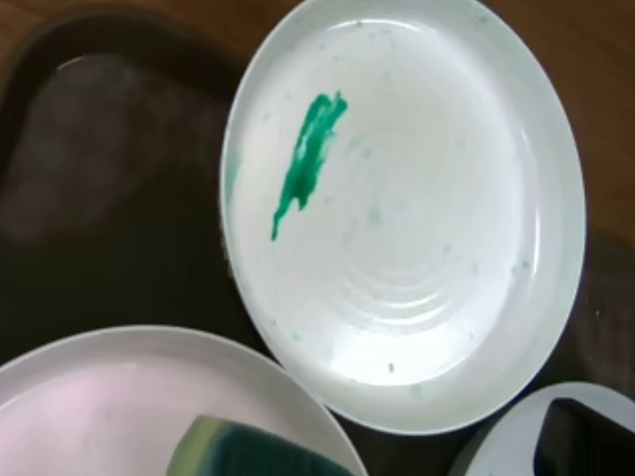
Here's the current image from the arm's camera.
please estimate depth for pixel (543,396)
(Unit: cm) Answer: 31.3 centimeters.
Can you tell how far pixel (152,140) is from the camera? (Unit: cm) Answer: 24.5 centimeters.
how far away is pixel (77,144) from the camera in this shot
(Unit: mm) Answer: 228 millimeters.
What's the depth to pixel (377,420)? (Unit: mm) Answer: 261 millimeters.
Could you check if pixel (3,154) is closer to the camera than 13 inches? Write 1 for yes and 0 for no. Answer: 1
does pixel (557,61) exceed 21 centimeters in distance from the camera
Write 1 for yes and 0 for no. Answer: 1
